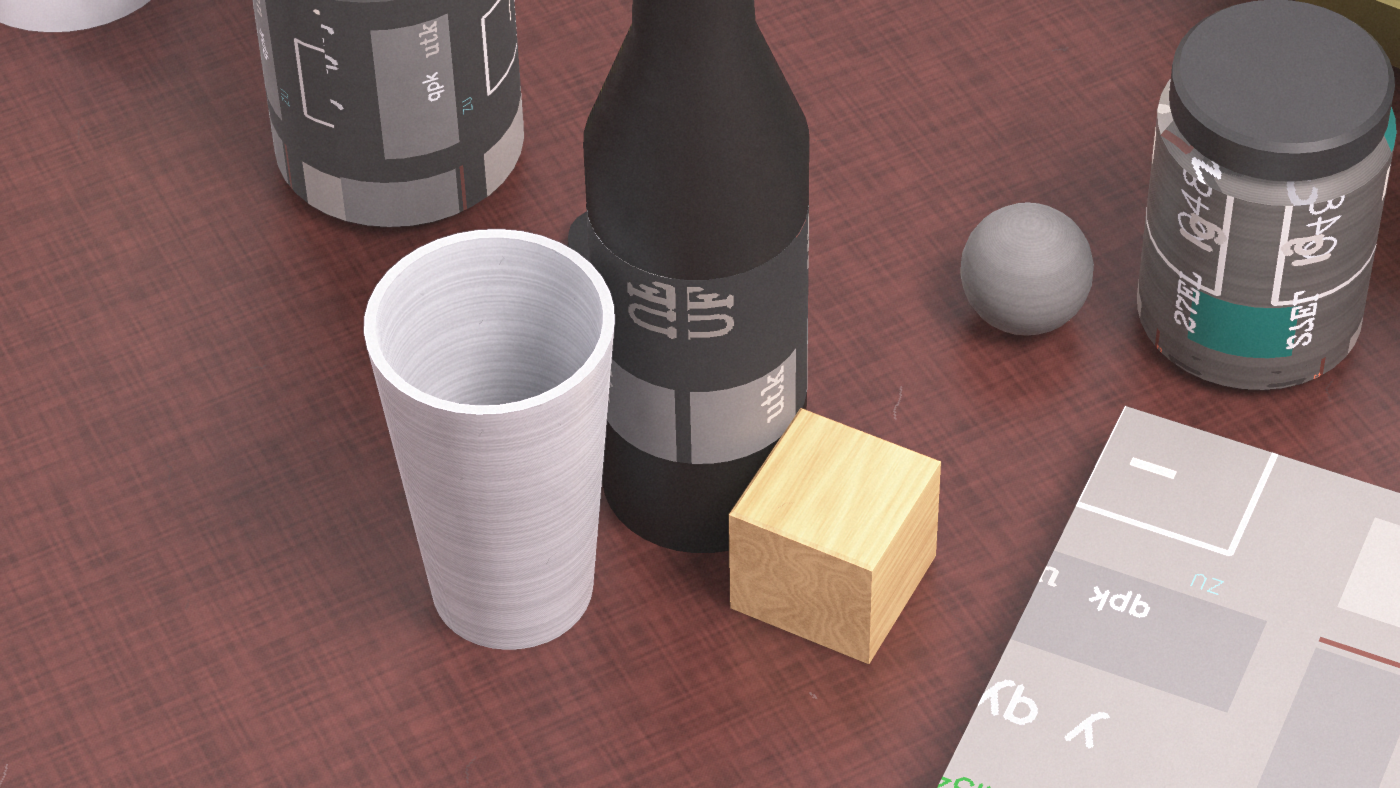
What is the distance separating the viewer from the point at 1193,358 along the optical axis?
1.070 metres

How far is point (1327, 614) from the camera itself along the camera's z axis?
99.4 centimetres

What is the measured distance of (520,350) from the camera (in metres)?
0.996

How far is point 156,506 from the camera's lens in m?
1.055

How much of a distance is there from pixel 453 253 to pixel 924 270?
0.197m

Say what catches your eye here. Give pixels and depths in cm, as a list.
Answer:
- jar (1266,194): 101.2 cm
- cup (502,462): 94.5 cm

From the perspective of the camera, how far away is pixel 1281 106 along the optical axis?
3.311 ft

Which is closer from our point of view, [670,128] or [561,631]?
[670,128]

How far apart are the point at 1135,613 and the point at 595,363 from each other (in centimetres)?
17.2

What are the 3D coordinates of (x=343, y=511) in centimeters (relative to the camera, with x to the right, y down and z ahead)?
(-10.4, 3.4, 105.3)

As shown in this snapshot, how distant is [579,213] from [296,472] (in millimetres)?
132

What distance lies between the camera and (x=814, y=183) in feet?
3.733

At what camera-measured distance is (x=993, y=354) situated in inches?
42.88

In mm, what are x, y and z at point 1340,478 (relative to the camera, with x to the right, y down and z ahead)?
(182, 24, 1026)

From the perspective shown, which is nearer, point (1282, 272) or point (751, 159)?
point (751, 159)

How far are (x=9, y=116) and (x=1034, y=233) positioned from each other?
338mm

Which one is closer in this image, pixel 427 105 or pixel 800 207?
pixel 800 207

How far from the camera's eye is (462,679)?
101.2cm
